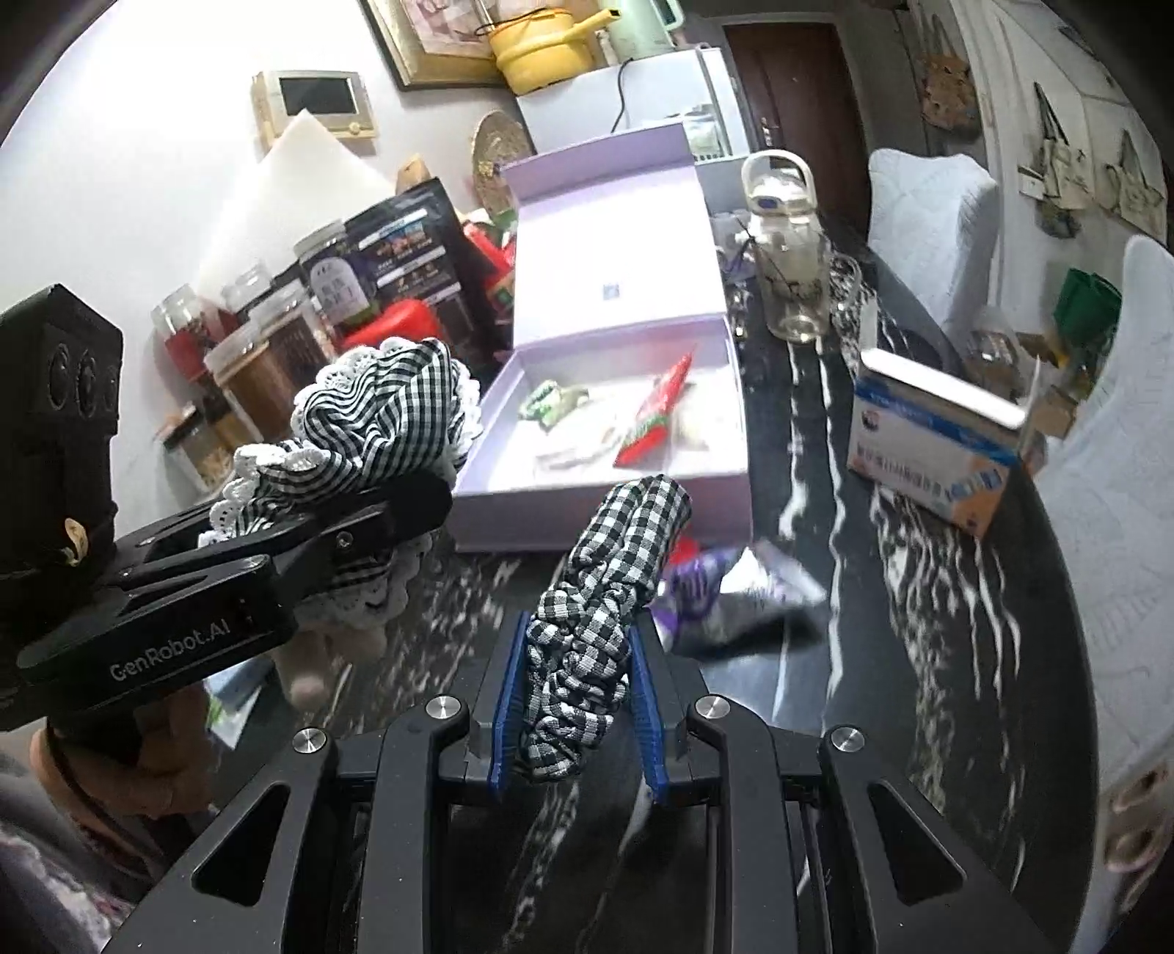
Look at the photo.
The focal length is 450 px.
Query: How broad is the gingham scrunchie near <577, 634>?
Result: about 2.5 cm
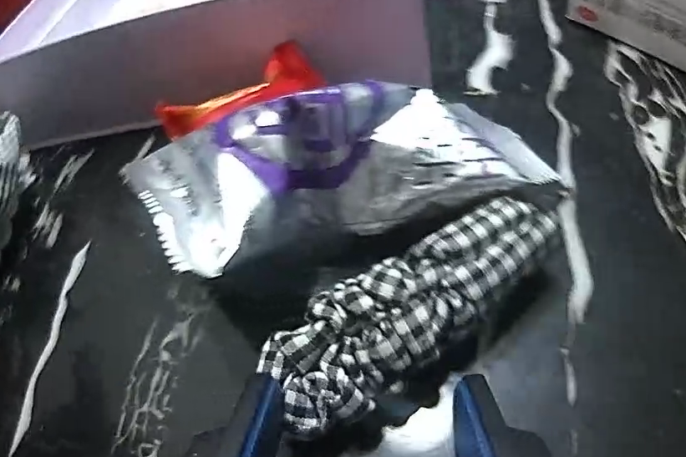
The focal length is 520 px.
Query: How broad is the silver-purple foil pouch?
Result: about 4.3 cm
